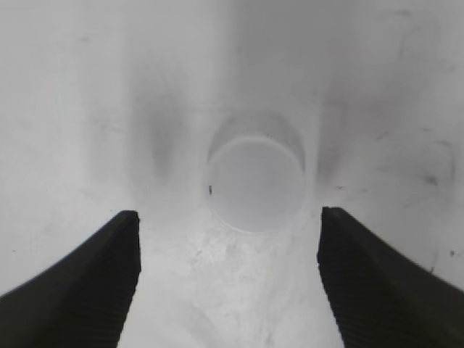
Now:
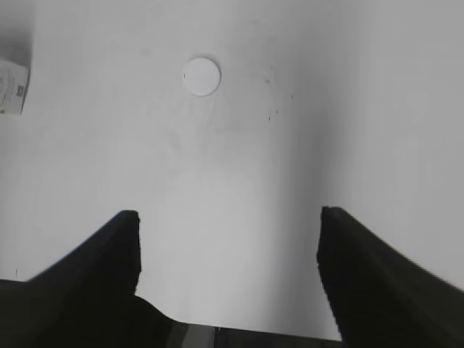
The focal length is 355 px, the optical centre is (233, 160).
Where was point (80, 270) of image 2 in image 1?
on the gripper
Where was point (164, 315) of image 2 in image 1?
out of view
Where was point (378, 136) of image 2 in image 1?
out of view
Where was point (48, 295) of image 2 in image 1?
on the gripper
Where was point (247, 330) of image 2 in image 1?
out of view
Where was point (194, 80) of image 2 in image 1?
[226, 192]
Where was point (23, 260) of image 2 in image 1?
out of view
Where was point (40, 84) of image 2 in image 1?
out of view
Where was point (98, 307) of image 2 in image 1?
on the gripper
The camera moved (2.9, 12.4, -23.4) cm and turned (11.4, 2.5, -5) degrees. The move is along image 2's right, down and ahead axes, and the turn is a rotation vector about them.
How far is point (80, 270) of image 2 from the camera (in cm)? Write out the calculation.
Match in image 1: it moves with the camera, so can't triangulate
Estimated depth ≈ 8.2 cm
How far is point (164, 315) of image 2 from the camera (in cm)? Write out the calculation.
Match in image 1: out of view, so can't triangulate
Estimated depth ≈ 38.8 cm
